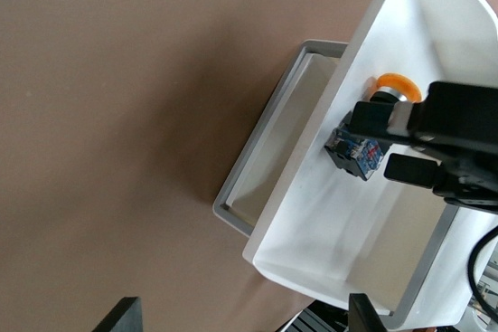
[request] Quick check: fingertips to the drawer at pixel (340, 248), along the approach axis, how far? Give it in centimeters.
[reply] 20.2 cm
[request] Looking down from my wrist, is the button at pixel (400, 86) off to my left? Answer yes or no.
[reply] no
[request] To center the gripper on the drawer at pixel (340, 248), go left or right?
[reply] right
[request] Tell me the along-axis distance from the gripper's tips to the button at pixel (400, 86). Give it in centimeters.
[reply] 13.9 cm
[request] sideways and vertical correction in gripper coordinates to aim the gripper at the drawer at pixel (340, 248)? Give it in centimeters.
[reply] right by 8.4 cm and down by 3.7 cm
